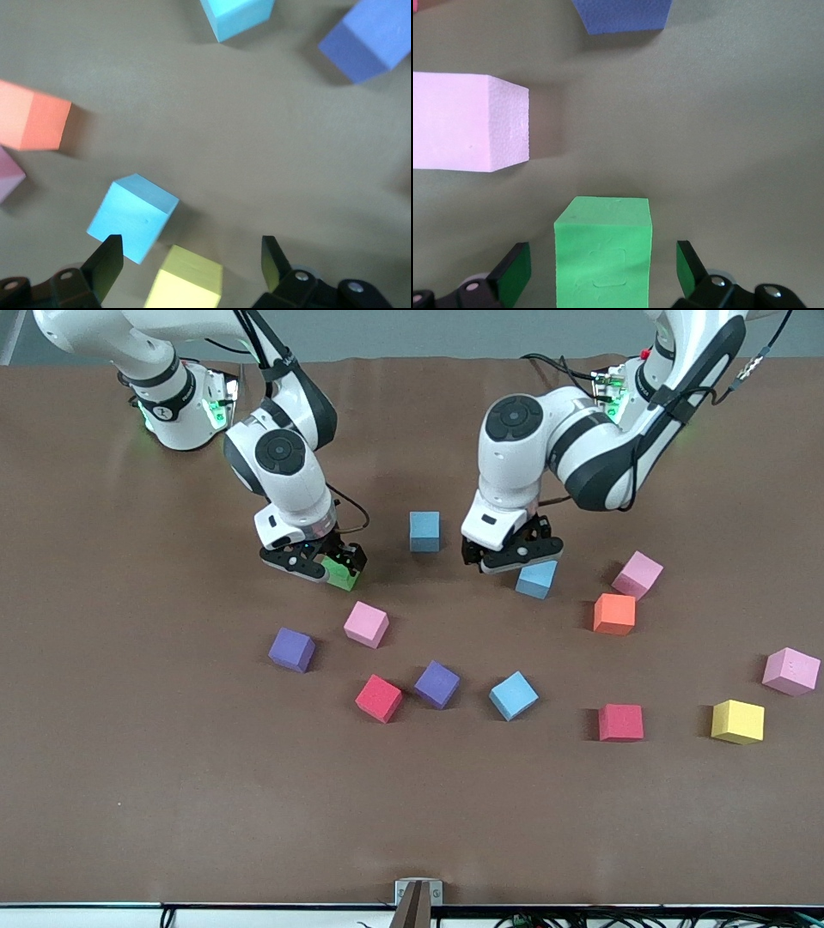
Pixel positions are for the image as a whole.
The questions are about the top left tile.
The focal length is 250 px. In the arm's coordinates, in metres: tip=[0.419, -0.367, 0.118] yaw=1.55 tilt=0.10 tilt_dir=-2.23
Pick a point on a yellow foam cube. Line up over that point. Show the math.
Yellow foam cube: pixel (185, 282)
Spot straight below the gripper: (208, 206)
Offset right in the picture: about -0.019 m
Offset up in the picture: about -0.060 m
Picture right, in the arm's axes = (cos(yaw), sin(yaw)) = (cos(1.55), sin(1.55)) = (0.021, 1.000)
Picture up, in the arm's axes = (-sin(yaw), cos(yaw)) = (-1.000, 0.021)
Move = offset right * picture right + offset up * picture up = -0.019 * (0.021, 1.000) + (-0.060) * (-1.000, 0.021) = (0.060, -0.020) m
Goal = tip + move = (0.419, -0.367) + (0.060, -0.020) = (0.479, -0.387) m
Length of the move = sqrt(0.060^2 + (-0.020)^2) = 0.063 m
Lined up to begin with (within 0.02 m)? 0.063 >= 0.02, so no
